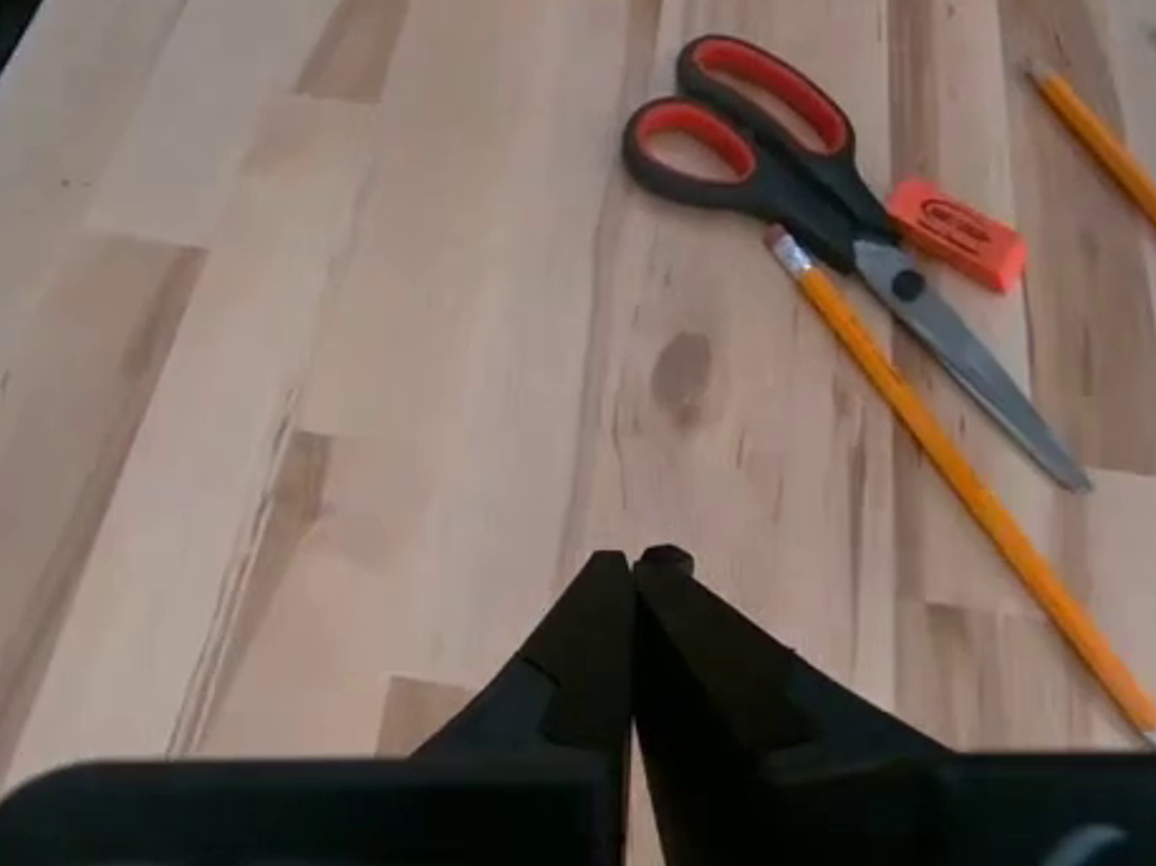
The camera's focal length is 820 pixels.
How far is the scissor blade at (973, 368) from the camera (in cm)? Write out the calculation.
Actual span ≈ 9.8 cm
Endpoints: (863, 243), (1081, 492)
Span in pixels = √((1081 − 863)² + (492 − 243)²) = 331 px
Distance = focal length × actual span / span in pixels = 820 × 9.8 / 331 = 24.3 cm
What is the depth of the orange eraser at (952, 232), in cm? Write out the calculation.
Actual span ≈ 4.8 cm
Endpoints: (890, 197), (1022, 271)
Span in pixels = √((1022 − 890)² + (271 − 197)²) = 151 px
Distance = focal length × actual span / span in pixels = 820 × 4.8 / 151 = 26.1 cm
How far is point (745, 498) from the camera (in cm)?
23.3
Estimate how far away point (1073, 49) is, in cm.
30.9
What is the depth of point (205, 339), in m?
0.247
